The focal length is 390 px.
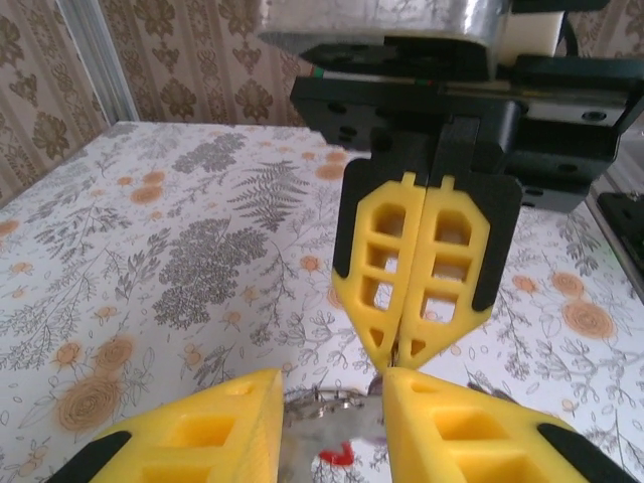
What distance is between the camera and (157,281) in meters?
0.381

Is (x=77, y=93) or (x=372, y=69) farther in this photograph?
(x=77, y=93)

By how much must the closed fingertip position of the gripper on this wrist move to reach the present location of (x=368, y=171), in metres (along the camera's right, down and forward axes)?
(0.012, -0.056, 0.028)

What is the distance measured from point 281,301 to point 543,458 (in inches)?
12.17

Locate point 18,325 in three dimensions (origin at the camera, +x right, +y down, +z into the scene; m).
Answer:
(-0.273, 0.074, 0.345)

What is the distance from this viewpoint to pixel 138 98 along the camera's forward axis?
2.349ft

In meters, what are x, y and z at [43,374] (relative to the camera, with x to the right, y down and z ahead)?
(-0.222, 0.105, 0.306)

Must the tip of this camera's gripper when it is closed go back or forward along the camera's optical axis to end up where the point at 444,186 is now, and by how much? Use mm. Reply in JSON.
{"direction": "forward", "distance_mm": 19}

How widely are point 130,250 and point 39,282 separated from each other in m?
0.087

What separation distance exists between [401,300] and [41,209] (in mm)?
526

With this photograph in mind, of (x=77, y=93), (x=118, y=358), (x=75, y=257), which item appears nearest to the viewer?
(x=118, y=358)

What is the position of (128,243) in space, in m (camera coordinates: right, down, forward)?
(-0.216, 0.001, 0.428)

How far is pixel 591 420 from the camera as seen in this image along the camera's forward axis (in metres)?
0.264

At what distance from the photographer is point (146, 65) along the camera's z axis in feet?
2.207

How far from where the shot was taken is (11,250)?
1.397 feet

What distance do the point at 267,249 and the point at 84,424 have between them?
214mm

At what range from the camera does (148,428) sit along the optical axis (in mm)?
66

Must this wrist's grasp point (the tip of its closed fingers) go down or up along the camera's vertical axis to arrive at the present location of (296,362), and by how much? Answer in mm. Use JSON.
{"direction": "down", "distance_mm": 60}

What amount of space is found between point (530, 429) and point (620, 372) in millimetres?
302

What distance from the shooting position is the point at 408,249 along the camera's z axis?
0.118m

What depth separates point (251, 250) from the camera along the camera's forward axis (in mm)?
411

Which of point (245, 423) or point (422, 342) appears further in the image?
point (422, 342)

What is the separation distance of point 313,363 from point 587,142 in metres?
0.241

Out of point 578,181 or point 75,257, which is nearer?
point 578,181

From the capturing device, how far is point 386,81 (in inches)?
4.85

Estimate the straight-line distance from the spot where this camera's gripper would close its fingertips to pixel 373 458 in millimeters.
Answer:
191

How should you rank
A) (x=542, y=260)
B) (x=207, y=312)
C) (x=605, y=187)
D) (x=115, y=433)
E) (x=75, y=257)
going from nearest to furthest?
1. (x=115, y=433)
2. (x=207, y=312)
3. (x=542, y=260)
4. (x=75, y=257)
5. (x=605, y=187)
